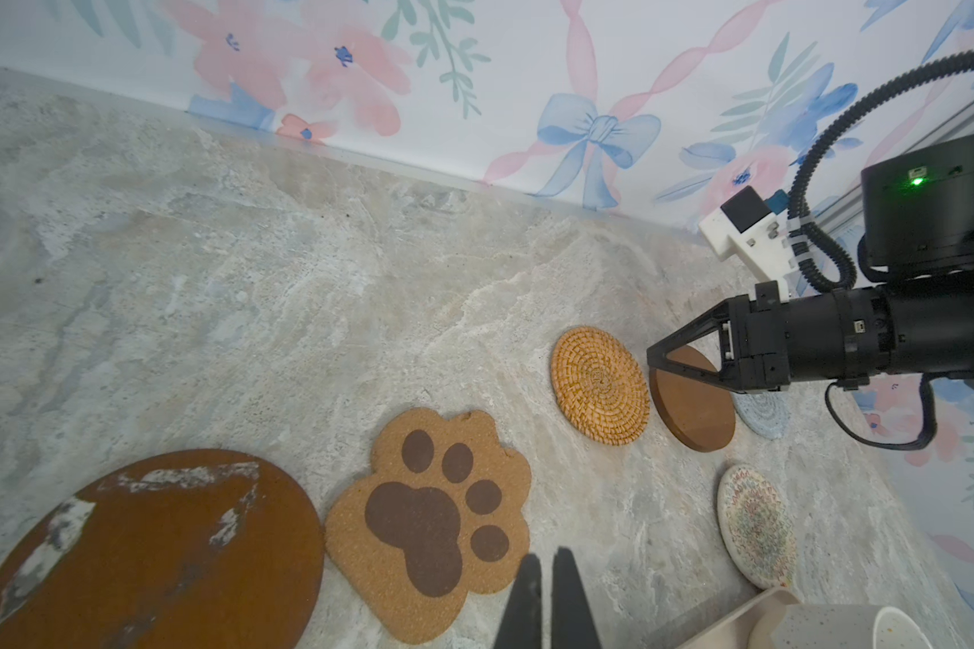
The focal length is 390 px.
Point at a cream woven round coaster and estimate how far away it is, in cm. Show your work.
Location: (601, 390)
Edge pixels: (581, 327), (618, 444)
Apparent size = √((618 - 581)² + (444 - 327)²) = 123 px
Physical size ≈ 10.4 cm
Depth = focal length · physical size / apparent size = 390 · 10.4 / 123 = 33.0 cm
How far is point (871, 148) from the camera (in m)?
0.552
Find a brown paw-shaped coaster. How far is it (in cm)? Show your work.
Location: (425, 528)
Edge pixels: (375, 441), (494, 592)
Apparent size = √((494 - 375)² + (592 - 441)²) = 192 px
Physical size ≈ 11.0 cm
Depth = focal length · physical size / apparent size = 390 · 11.0 / 192 = 22.3 cm
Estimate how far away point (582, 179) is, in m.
0.453
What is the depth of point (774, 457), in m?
0.436
